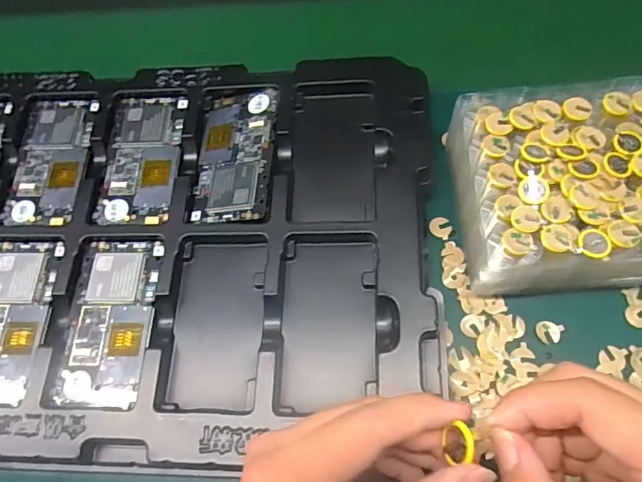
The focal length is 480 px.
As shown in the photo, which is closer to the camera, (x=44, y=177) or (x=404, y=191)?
(x=404, y=191)

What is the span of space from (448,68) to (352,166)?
905mm

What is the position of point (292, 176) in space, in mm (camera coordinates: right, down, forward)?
(-24, -54, 406)

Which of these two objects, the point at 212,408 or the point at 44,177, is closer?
the point at 212,408

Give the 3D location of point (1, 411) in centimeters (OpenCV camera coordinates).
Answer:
(-22.7, 12.1, 34.4)

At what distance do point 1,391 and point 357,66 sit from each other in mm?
378

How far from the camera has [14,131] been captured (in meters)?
0.440

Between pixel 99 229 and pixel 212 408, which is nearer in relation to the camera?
pixel 212 408

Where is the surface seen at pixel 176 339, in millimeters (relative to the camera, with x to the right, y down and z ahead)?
(-108, 73, 361)

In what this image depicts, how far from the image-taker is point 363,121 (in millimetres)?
415

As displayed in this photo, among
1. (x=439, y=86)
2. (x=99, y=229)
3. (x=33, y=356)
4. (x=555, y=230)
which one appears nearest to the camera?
(x=555, y=230)

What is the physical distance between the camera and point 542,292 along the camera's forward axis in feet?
1.198

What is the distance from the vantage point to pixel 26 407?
1.124ft

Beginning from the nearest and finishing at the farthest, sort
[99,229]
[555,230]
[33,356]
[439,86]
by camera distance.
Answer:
1. [555,230]
2. [33,356]
3. [99,229]
4. [439,86]

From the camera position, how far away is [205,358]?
35.4cm

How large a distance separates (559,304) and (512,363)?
5.9 centimetres

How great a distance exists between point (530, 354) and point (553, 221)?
0.101 meters

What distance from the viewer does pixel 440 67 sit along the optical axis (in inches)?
46.74

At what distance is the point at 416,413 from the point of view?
205 mm

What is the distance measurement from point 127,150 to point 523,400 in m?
0.366

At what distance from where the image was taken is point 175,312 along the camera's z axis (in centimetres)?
36.9

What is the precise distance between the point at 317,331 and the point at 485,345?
12.5cm

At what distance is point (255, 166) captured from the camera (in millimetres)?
396
